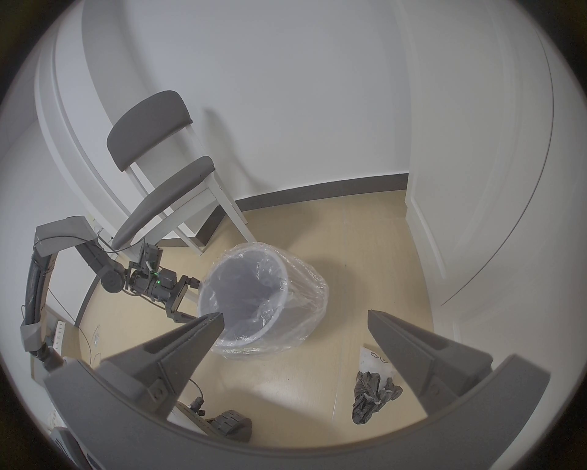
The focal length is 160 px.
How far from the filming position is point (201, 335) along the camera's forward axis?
0.207ft

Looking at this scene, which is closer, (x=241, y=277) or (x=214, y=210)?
(x=241, y=277)

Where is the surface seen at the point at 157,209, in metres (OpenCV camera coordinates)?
(-0.335, -0.064, 0.316)

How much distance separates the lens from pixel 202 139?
67.8 centimetres

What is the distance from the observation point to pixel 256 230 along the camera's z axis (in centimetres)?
83.3

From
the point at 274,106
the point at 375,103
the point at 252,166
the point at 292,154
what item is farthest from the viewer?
the point at 252,166

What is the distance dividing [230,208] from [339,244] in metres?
0.417

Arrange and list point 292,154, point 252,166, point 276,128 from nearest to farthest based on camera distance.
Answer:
point 276,128, point 292,154, point 252,166

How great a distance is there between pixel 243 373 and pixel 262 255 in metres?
0.397

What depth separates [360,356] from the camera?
12.57 inches

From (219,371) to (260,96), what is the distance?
1030mm

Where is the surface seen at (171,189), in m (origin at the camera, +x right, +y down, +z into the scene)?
(-0.316, -0.120, 0.342)

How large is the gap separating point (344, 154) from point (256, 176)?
459mm

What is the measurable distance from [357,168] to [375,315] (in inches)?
29.04

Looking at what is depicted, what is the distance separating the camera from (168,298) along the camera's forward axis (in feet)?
0.934

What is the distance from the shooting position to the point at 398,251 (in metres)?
0.500

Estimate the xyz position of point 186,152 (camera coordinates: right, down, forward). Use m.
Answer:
(-0.613, -0.478, 0.740)

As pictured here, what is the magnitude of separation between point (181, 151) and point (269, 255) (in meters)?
0.893

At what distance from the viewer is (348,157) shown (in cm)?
64.6

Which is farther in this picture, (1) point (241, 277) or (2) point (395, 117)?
(2) point (395, 117)

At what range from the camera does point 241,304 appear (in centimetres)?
38.0

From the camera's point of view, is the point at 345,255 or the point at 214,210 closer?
the point at 345,255

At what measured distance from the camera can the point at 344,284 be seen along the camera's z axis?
0.495 meters
